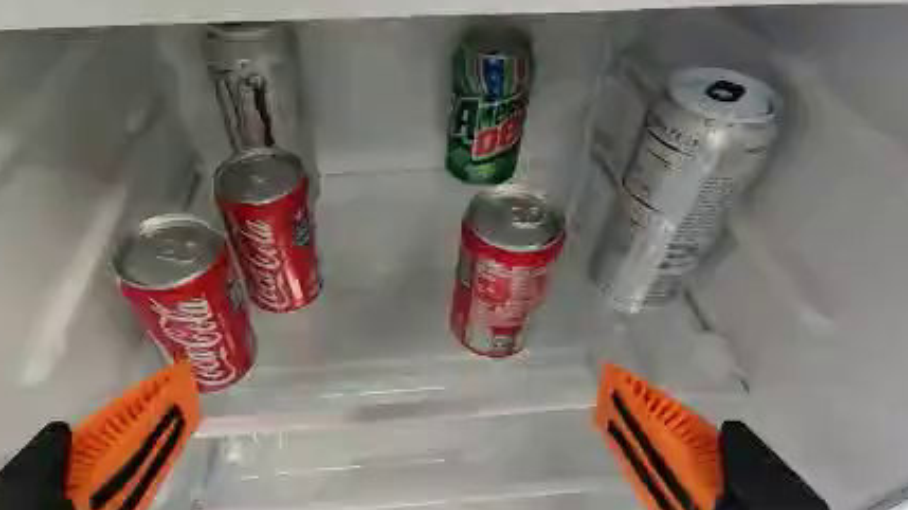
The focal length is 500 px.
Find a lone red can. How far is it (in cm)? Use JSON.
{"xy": [509, 276], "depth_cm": 27.5}
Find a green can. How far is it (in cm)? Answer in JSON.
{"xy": [487, 108], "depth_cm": 39.8}
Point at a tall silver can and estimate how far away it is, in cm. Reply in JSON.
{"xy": [686, 191], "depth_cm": 27.9}
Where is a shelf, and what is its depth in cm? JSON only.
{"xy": [377, 343], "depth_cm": 56.4}
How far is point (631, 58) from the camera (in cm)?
41.6
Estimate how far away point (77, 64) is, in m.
0.283
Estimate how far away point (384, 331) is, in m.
0.564
